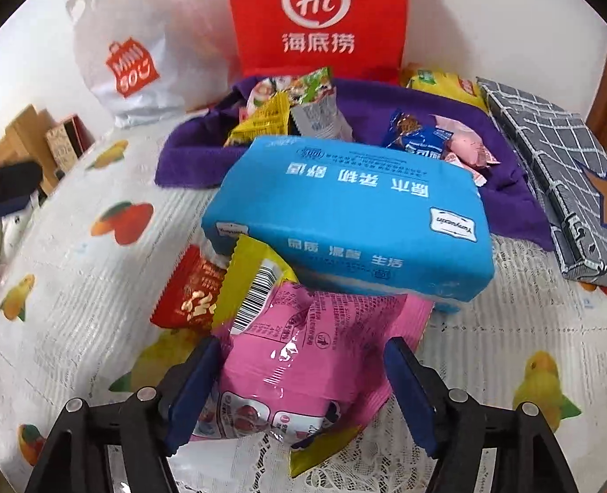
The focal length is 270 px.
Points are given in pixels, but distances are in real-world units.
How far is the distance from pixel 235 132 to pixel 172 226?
0.340 ft

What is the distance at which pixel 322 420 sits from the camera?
0.083 m

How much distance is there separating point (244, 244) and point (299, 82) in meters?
0.194

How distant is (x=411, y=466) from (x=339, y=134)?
24.6 cm

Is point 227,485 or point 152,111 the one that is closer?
point 227,485

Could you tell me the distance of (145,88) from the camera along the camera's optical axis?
30.9 cm

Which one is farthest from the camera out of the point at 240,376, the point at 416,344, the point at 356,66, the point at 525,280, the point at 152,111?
the point at 152,111

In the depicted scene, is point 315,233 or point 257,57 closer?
point 315,233

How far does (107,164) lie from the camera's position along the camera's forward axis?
0.976ft

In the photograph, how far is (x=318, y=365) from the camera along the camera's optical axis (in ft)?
0.296

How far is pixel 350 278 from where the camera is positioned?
142mm

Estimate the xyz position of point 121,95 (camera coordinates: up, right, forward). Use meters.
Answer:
(0.251, -0.288, 0.314)

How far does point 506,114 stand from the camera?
230 mm

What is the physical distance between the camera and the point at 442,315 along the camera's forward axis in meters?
0.152

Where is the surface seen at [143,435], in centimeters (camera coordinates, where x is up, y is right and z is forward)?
(-4.7, -4.1, 4.8)

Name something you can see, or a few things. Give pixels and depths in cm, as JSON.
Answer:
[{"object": "pink snack packet", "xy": [293, 366], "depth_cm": 9.0}, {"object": "blue tissue pack", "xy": [351, 216], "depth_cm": 12.7}]

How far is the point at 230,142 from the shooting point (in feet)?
0.795

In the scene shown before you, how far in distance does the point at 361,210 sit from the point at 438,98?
286 mm
